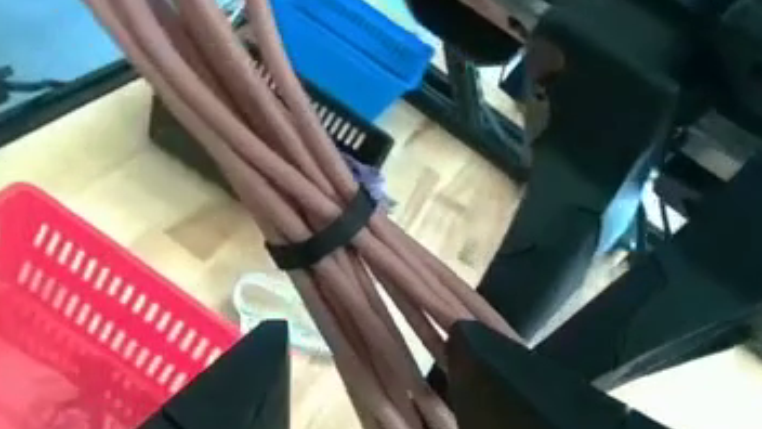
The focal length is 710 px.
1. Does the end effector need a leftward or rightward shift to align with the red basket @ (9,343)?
Left
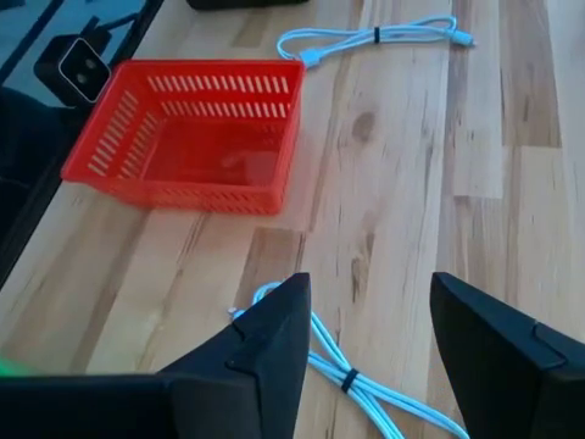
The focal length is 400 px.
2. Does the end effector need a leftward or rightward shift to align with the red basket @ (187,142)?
Left
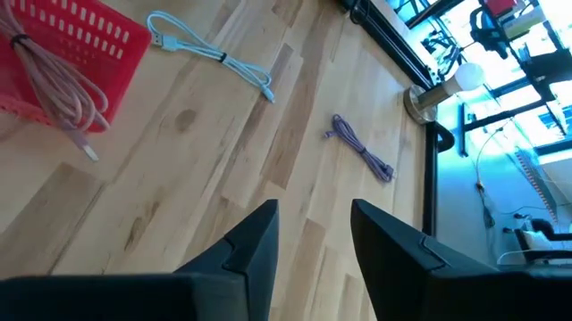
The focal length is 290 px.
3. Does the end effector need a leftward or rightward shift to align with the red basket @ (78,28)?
Left
